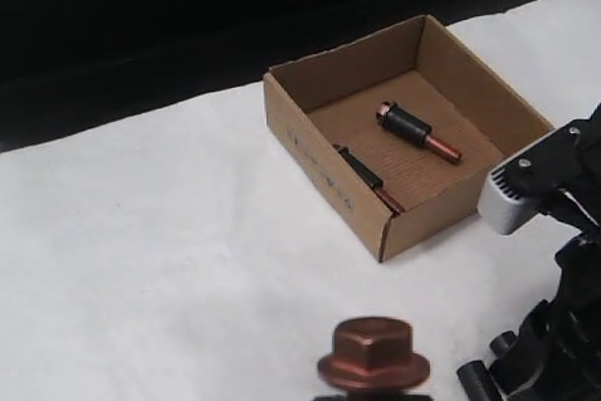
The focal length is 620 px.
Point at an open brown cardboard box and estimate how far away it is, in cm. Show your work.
Pixel: (341, 135)
Endpoints: (316, 189), (474, 55)
Size in pixels = sqrt((474 - 316)**2 + (189 - 55)**2) = 207 px
Real size ~ 15.1 cm
Depth = focal length * real size / size in pixels = 620 * 15.1 / 207 = 45.2 cm
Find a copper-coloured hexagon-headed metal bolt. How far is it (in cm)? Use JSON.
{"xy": [372, 355], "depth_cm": 10.3}
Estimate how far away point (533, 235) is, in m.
0.43
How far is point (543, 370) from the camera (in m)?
0.29
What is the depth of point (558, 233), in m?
0.44
